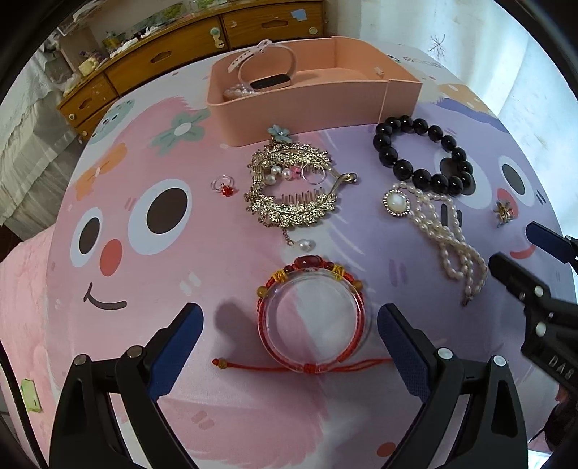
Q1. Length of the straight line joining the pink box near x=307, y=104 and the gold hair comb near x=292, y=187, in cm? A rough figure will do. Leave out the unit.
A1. 7

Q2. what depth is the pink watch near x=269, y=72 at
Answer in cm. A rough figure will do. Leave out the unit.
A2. 21

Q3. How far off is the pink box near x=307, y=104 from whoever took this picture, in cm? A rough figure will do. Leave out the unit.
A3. 15

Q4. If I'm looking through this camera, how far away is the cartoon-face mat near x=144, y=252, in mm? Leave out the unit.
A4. 148

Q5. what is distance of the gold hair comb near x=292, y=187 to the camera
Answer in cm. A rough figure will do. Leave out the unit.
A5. 15

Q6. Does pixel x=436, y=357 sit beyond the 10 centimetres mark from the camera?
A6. No

